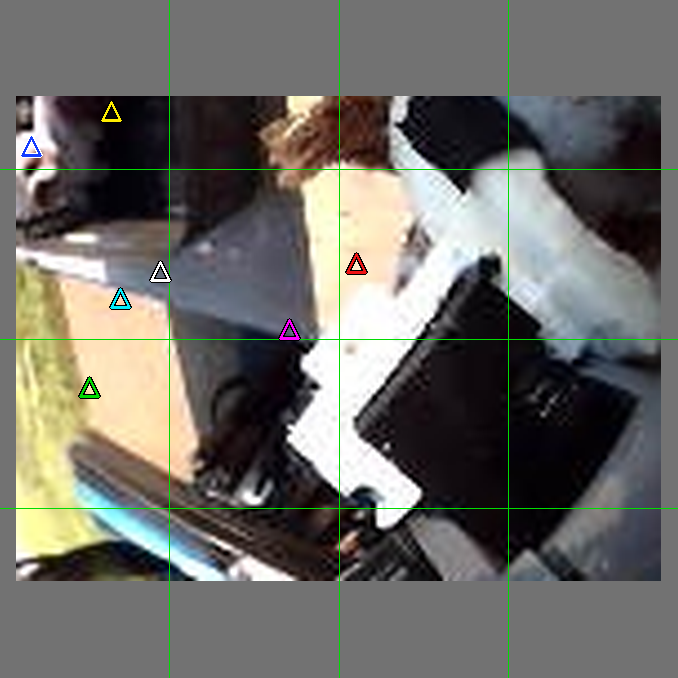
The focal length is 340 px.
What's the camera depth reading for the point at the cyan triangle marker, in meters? 1.103
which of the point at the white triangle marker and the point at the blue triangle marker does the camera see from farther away point at the white triangle marker
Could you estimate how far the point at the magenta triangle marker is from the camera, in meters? 0.384
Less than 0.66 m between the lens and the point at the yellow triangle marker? yep
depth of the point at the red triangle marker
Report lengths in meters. 0.331
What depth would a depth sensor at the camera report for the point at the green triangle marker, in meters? 1.423
